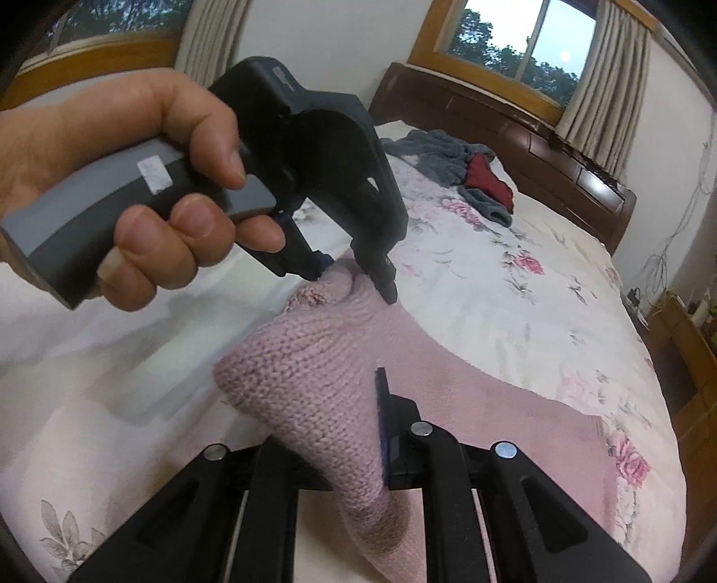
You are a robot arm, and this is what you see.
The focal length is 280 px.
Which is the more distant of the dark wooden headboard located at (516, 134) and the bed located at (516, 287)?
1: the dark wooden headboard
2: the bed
1
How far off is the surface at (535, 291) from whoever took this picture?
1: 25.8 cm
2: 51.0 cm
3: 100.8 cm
2
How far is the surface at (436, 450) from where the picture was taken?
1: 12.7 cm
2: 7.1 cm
2
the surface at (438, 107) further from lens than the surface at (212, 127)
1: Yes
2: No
1
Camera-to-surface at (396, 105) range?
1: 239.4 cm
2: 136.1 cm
2
